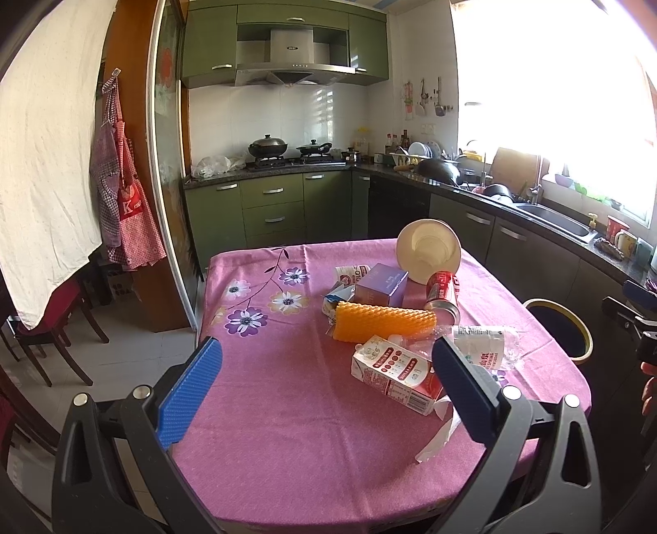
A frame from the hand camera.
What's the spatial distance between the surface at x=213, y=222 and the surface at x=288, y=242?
around 0.61 metres
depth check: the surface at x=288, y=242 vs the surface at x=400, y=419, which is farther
the surface at x=288, y=242
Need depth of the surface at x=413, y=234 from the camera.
around 0.46 metres
